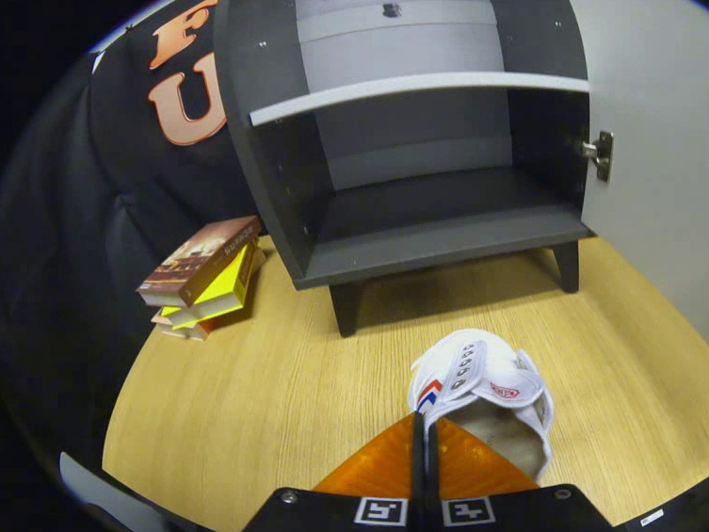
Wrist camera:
> Say the depth of the light shelf seen at (419, 83).
roughly 222 mm
> How far does the camera sit from the spot at pixel (528, 201)?
roughly 395 mm
> I need to know which of the spot at pixel (467, 502) and the metal hinge seen at (600, 154) is farther from the camera.
the metal hinge seen at (600, 154)
> Work out how far the metal hinge seen at (600, 154) is from the light shelf seen at (419, 83).
roughly 204 mm
> For this image, determine the depth of the spot at pixel (544, 238).
roughly 314 mm
> Hey, which is nearer the camera, the dark grey shoe cabinet seen at (419, 223) or the spot at pixel (338, 176)?
the dark grey shoe cabinet seen at (419, 223)
> between the spot at pixel (567, 310) and the spot at pixel (629, 411) which is further from camera
the spot at pixel (567, 310)
> Give the depth of the spot at pixel (293, 153) relative to the camera.
roughly 372 mm
